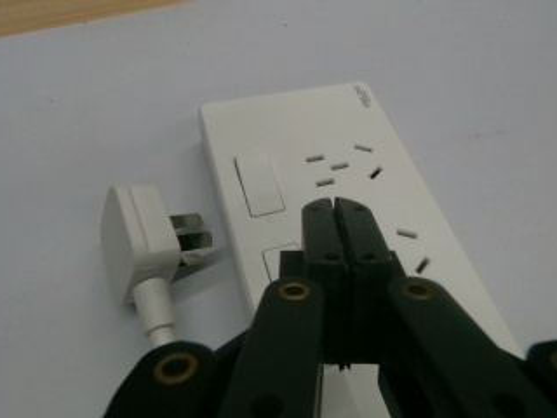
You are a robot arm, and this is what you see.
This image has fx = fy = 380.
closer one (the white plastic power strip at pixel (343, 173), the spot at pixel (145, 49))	white plastic power strip at pixel (343, 173)
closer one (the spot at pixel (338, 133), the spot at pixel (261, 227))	spot at pixel (261, 227)
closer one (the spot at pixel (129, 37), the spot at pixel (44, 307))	spot at pixel (44, 307)
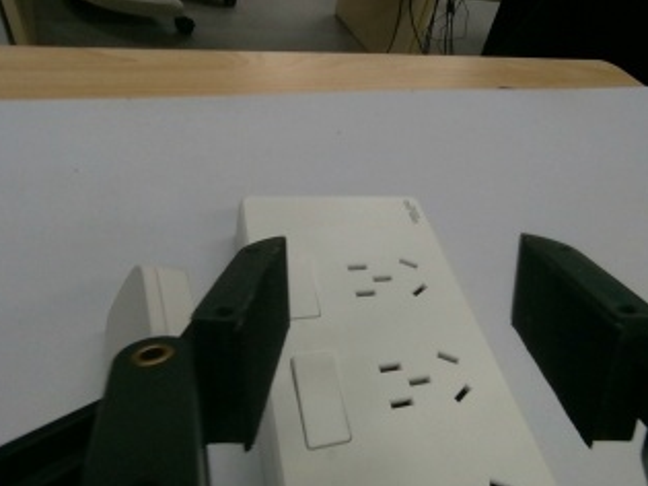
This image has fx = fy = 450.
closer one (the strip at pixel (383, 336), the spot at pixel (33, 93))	strip at pixel (383, 336)
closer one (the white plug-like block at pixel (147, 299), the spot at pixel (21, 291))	white plug-like block at pixel (147, 299)
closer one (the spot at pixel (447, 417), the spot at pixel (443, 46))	spot at pixel (447, 417)
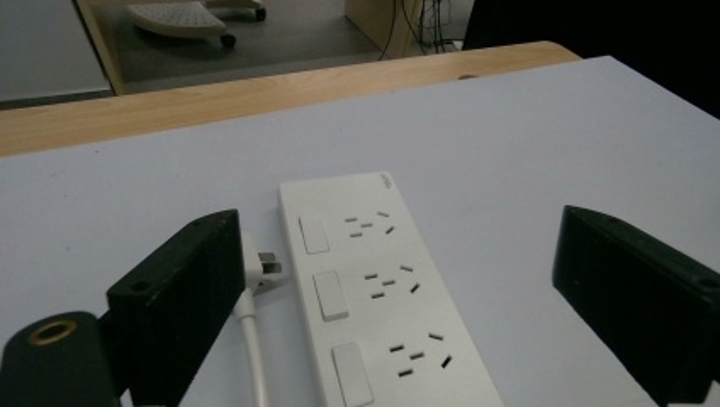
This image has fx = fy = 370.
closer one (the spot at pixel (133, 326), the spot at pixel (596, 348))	spot at pixel (133, 326)
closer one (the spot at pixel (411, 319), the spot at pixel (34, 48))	spot at pixel (411, 319)
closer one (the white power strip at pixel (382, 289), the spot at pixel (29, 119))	white power strip at pixel (382, 289)
